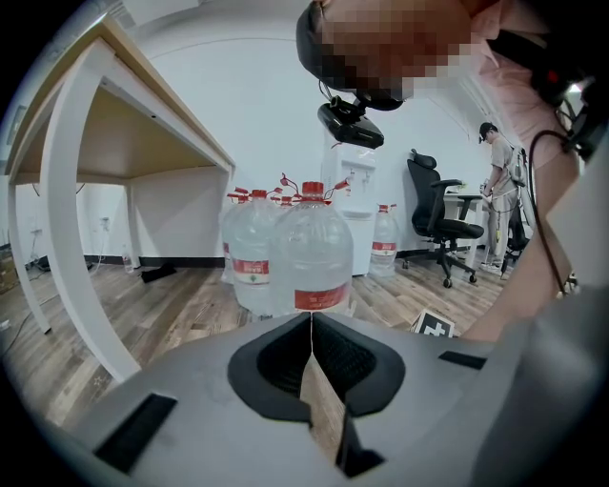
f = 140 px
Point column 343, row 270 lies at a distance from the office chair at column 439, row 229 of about 100.3 centimeters.
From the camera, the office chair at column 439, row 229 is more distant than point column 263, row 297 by 26.6 centimeters.
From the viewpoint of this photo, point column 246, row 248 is 49.1 centimeters away.
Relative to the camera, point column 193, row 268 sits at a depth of 93.8 centimeters.
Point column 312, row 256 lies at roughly 31.4 centimeters from the camera.
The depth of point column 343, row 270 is 35.9 centimeters.
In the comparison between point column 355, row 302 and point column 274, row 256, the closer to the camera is point column 274, row 256.
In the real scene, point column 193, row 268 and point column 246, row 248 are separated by 79.4 centimeters, point to point.
